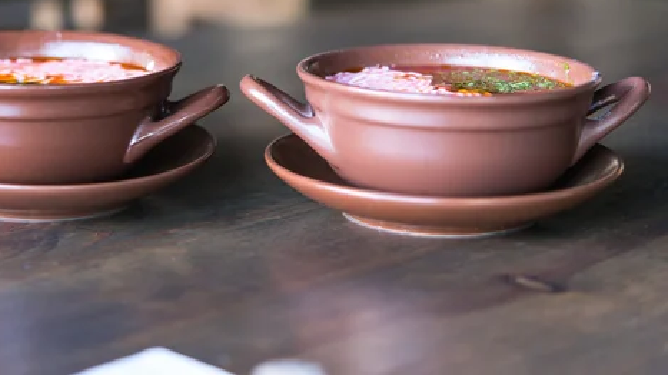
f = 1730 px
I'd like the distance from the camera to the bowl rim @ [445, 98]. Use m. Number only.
0.746
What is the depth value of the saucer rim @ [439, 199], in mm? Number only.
754
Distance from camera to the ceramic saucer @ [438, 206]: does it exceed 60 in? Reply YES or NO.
NO.
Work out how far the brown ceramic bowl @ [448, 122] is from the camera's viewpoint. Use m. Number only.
0.749
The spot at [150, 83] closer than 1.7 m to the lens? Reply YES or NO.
YES.
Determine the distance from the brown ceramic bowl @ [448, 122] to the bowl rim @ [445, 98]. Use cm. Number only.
1.1
